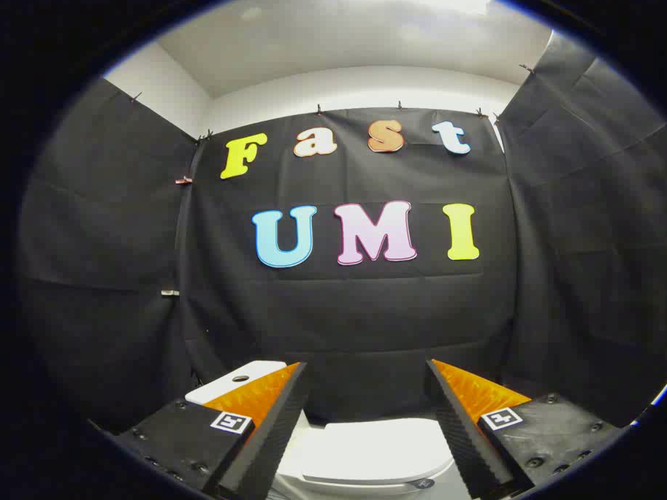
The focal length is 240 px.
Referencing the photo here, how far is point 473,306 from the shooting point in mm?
920

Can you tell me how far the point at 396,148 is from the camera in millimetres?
1225

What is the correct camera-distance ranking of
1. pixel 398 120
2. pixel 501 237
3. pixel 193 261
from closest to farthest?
1. pixel 501 237
2. pixel 193 261
3. pixel 398 120

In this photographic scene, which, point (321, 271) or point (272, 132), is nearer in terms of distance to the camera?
point (321, 271)

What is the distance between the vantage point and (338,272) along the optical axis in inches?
40.34

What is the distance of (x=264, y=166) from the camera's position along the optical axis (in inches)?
50.14

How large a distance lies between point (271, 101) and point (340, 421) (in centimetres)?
274.4

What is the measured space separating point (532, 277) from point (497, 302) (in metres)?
0.229

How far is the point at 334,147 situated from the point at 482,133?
103.6cm

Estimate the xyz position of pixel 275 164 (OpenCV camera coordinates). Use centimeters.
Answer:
(-34.1, -55.7, 126.6)

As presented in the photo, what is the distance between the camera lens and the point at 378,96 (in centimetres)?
148.9

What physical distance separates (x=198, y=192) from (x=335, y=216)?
35.40 inches

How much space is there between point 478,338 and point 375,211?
0.850 metres

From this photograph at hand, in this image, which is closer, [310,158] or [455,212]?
[455,212]

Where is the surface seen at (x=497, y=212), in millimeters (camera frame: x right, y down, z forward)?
(841, -241, 1027)

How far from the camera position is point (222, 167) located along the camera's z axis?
4.341ft

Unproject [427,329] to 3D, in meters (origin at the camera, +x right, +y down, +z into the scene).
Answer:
(0.397, 0.395, 0.924)

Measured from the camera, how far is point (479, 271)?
95.5cm

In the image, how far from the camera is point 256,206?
3.882 ft

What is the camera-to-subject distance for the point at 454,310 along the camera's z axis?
0.927 m

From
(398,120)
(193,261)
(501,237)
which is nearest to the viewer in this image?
(501,237)

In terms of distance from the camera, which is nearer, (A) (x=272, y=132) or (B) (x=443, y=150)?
(B) (x=443, y=150)

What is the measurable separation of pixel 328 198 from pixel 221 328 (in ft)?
2.974
